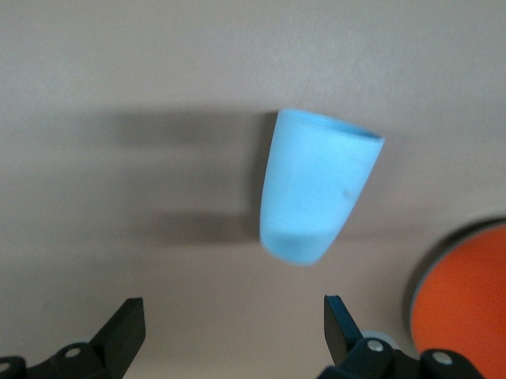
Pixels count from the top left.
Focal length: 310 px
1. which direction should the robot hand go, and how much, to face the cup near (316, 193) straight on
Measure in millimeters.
53 mm to the right, 52 mm up
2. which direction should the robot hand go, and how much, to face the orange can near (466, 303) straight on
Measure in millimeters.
168 mm to the right, 31 mm down
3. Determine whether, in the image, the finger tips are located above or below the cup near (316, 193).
below
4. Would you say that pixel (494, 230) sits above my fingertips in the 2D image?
yes
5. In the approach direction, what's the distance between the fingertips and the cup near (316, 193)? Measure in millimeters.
48 mm
